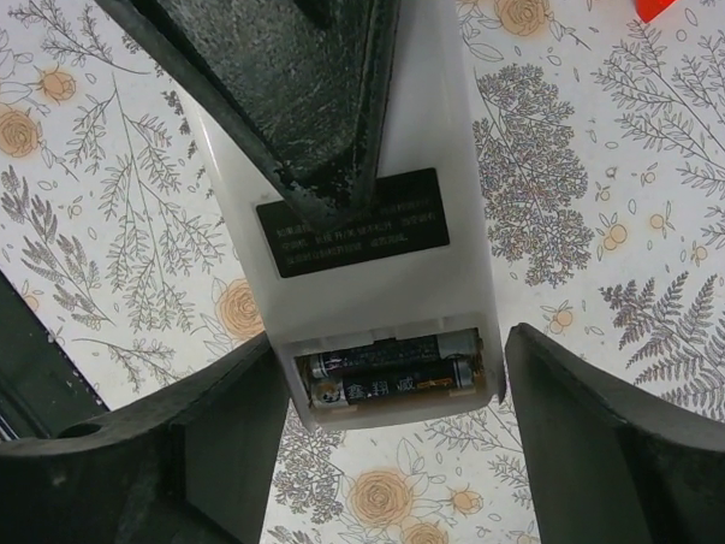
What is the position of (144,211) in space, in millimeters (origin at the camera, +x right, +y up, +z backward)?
(-131, 37, -325)

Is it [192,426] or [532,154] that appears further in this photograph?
[532,154]

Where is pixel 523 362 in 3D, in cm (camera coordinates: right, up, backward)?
(4.1, -2.3, -12.8)

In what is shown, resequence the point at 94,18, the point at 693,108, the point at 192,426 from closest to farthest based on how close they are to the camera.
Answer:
the point at 192,426 → the point at 693,108 → the point at 94,18

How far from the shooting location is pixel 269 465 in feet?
0.42

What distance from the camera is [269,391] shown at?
0.418 feet

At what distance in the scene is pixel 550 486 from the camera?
0.350ft

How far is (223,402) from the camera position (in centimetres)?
9.6

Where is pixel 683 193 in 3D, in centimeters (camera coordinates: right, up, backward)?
(19.2, 4.7, -29.5)

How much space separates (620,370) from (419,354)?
244mm

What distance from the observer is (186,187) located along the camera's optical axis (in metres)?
0.32

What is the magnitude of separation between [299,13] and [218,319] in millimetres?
270

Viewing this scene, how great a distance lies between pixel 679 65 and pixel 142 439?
33.4 centimetres

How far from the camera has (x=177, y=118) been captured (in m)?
0.32

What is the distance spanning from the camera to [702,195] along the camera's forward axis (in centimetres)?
29.4

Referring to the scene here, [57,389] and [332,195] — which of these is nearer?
[332,195]

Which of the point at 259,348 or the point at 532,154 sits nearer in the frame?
the point at 259,348

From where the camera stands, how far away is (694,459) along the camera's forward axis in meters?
0.05

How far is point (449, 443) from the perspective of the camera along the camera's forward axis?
12.85 inches

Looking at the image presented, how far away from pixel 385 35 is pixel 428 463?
11.71 inches

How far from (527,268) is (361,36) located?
9.86 inches

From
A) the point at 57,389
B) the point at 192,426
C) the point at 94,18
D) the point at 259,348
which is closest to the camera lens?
the point at 192,426

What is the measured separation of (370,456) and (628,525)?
0.911 ft
